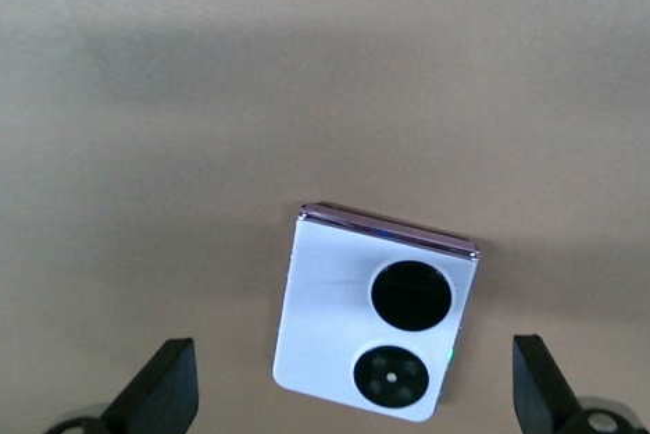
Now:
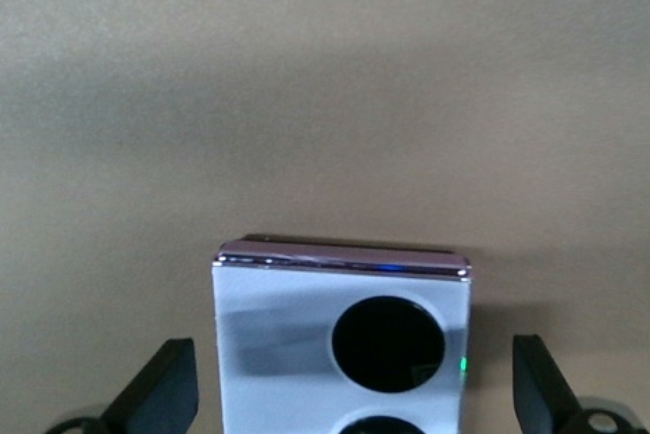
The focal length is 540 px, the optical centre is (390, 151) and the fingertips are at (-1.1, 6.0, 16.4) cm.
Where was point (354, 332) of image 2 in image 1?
[388, 282]
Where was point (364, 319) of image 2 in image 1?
[397, 274]
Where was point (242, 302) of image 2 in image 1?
[313, 248]
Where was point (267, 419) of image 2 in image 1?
[312, 336]
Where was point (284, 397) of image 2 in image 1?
[328, 321]
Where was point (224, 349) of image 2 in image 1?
[292, 280]
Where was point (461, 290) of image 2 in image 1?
[471, 266]
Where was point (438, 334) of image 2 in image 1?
[447, 295]
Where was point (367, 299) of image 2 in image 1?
[402, 261]
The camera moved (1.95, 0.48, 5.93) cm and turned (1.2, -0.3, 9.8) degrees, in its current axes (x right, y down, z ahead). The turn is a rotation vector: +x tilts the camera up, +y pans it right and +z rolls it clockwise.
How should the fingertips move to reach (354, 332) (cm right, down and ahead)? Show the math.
Same point in image 1: (388, 282)
Lens distortion: small
With the camera's turn undone = (388, 282) rotated by (-1.2, 0.3, -9.8) degrees = (414, 292)
Disparity in x = 414 - 354 = 60 px
Pixels from centre = 414 - 390 = 24 px
Depth = (focal length * move right - pixels from centre * move ahead) / disparity = (540 * 1.95 - 24 * 5.93) / 60 = (1053 - 142.32) / 60 = 910.68 / 60 = 15.2 cm
Right of the camera = (x - centre x) * depth / focal length = (354 - 390) * 15.2 / 540 = -1.0 cm
Down from the camera = (y - centre y) * depth / focal length = (332 - 151) * 15.2 / 540 = 5.1 cm
Offset = (right, down, depth) - fingertips = (-1.0, 5.1, 15.2) - (-1.1, 6.0, 16.4) = (0.1, -0.9, -1.2) cm
Would the fingertips close on that exact spot? maybe
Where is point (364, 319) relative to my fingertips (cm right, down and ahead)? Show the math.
Same point in image 1: (397, 274)
Lens distortion: small
With the camera's turn undone = (397, 274) rotated by (-1.2, 0.3, -9.8) degrees = (422, 283)
Disparity in x = 422 - 364 = 58 px
Pixels from centre = 422 - 390 = 32 px
Depth = (focal length * move right - pixels from centre * move ahead) / disparity = (540 * 1.95 - 32 * 5.93) / 58 = (1053 - 189.76) / 58 = 863.24 / 58 = 14.9 cm
Right of the camera = (x - centre x) * depth / focal length = (364 - 390) * 14.9 / 540 = -0.7 cm
Down from the camera = (y - centre y) * depth / focal length = (319 - 151) * 14.9 / 540 = 4.6 cm
Offset = (right, down, depth) - fingertips = (-0.7, 4.6, 14.9) - (-1.1, 6.0, 16.4) = (0.4, -1.4, -1.5) cm
Would the fingertips close on that exact spot? maybe
